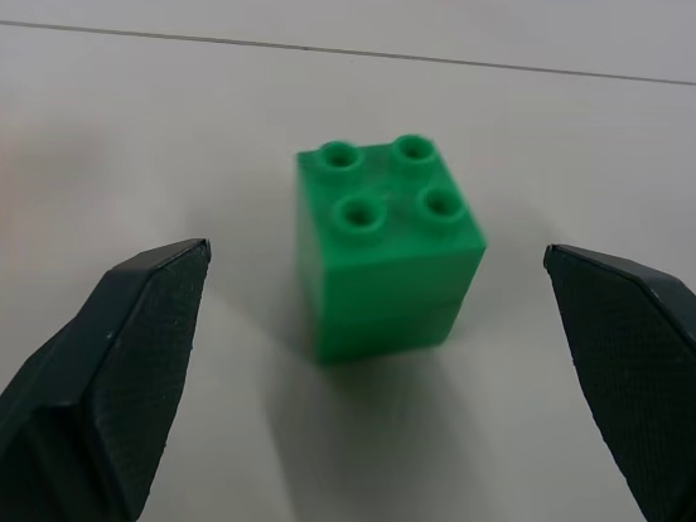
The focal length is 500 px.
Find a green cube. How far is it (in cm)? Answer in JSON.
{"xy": [387, 246], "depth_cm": 9.5}
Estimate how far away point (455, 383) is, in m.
0.114
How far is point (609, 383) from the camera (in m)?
0.078
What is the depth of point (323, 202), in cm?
10.3
